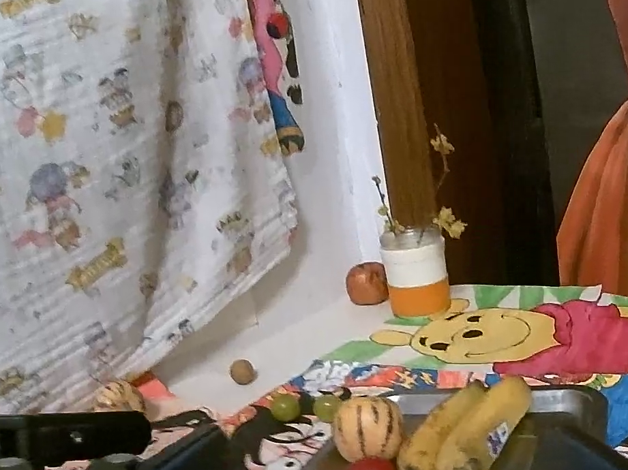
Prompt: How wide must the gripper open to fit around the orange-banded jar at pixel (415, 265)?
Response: about 76mm

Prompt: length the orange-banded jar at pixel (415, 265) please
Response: about 109mm

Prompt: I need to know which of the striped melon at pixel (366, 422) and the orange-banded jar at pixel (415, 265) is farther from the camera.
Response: the orange-banded jar

